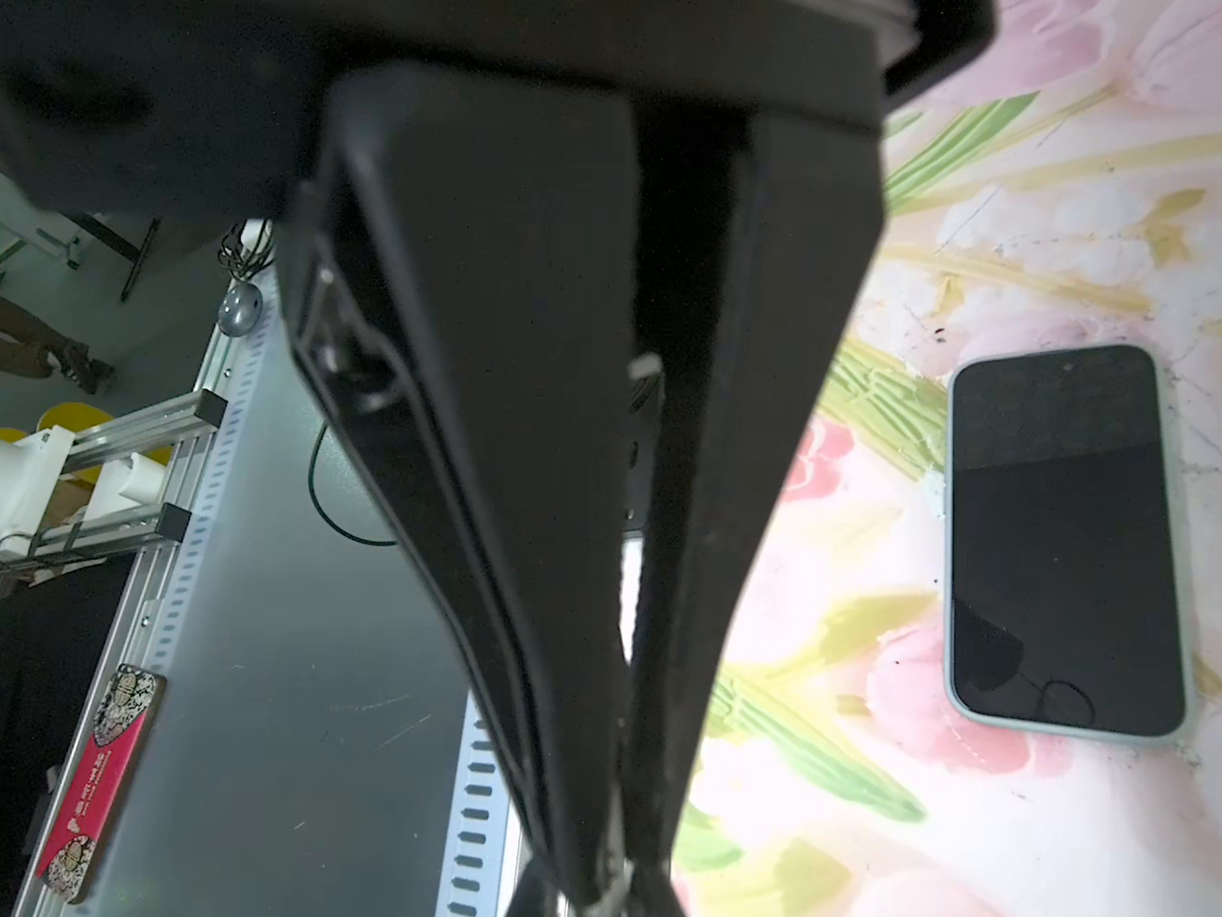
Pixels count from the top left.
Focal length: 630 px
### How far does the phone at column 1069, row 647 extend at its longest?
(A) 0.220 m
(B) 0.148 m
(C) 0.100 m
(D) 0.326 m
(B) 0.148 m

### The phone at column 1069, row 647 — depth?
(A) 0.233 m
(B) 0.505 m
(A) 0.233 m

